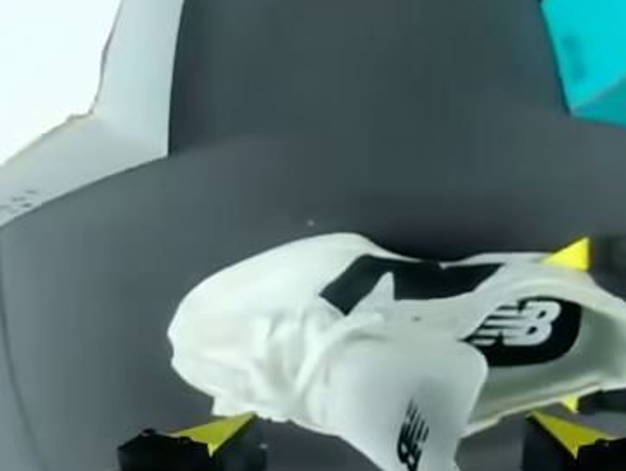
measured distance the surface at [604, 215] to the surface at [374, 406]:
25.3 centimeters
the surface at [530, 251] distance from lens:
23.7 centimeters
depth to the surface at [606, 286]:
22.5 centimeters
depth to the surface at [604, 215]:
22.9 centimeters
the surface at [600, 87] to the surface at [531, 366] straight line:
20.7 centimeters
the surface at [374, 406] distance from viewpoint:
12.2 centimeters
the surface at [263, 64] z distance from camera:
27.6 centimeters
